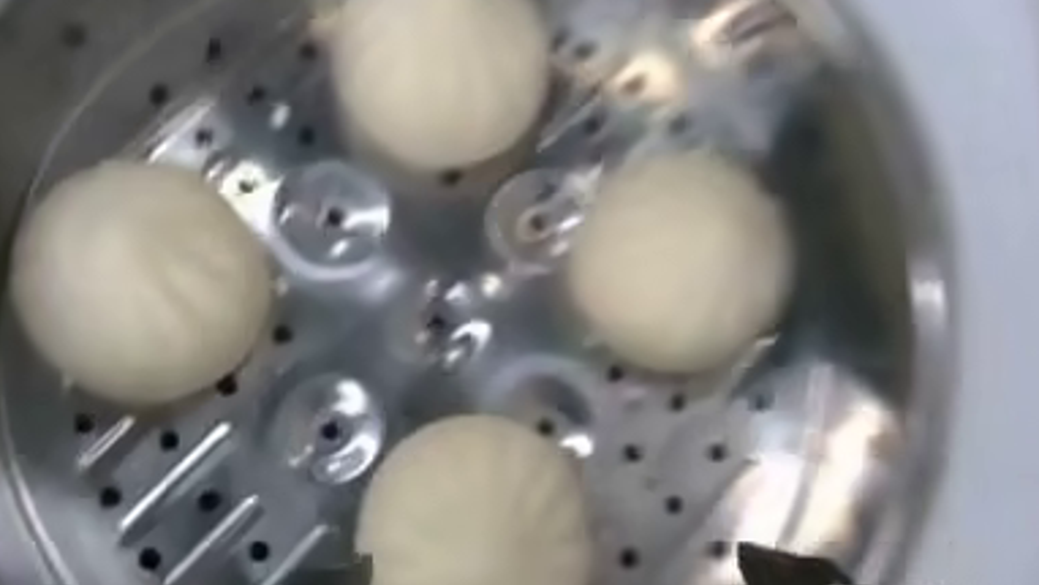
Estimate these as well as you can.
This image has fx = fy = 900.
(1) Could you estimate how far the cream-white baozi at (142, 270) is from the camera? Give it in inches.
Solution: 10.0
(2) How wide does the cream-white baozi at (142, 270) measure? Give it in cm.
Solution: 6.9
